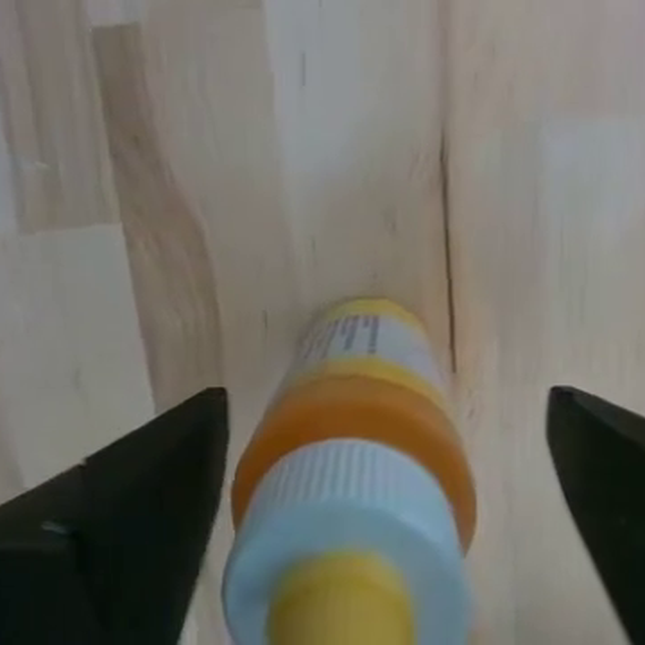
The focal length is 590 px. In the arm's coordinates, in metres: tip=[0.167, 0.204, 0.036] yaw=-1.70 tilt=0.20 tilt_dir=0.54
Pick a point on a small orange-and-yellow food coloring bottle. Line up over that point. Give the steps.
Small orange-and-yellow food coloring bottle: at (353, 475)
Going straight down, the gripper lands at: (402, 422)
Error right in the image ≈ -0.005 m
Error up in the image ≈ 0.012 m (as if seen from straight overhead; perspective puts the point's pixel below the landing spot)
Image right, in the arm's axes = (cos(yaw), sin(yaw)) = (cos(-1.70), sin(-1.70)) = (-0.129, -0.992)
Image up, in the arm's axes = (-sin(yaw), cos(yaw)) = (0.992, -0.129)
Move = error right × image right + error up × image up = -0.005 × (-0.129, -0.992) + 0.012 × (0.992, -0.129) = (0.013, 0.003) m
New position = tip + move = (0.167, 0.204) + (0.013, 0.003) = (0.180, 0.207) m
Distance to move = √(0.013² + 0.003²) = 0.013 m
Already lined up (within 0.02 m)? 0.013 < 0.02, so yes
